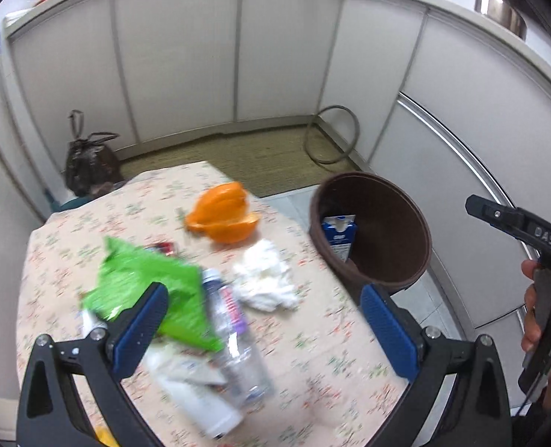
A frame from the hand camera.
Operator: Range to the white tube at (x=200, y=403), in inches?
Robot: About 7.0 inches.
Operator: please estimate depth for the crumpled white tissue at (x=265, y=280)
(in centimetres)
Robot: About 29.8 centimetres.
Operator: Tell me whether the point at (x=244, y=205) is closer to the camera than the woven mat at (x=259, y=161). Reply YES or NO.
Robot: YES.
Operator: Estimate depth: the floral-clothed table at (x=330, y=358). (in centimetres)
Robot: About 27.0 centimetres.
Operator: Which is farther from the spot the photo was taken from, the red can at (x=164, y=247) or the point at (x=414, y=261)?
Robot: The point at (x=414, y=261).
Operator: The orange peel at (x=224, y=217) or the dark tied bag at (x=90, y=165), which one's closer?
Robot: The orange peel.
